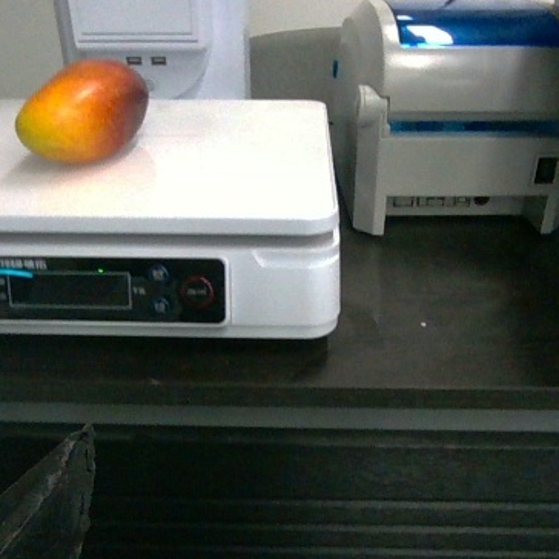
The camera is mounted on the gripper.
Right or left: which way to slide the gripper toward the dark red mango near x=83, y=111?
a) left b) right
a

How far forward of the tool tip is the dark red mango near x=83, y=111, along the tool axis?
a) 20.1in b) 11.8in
b

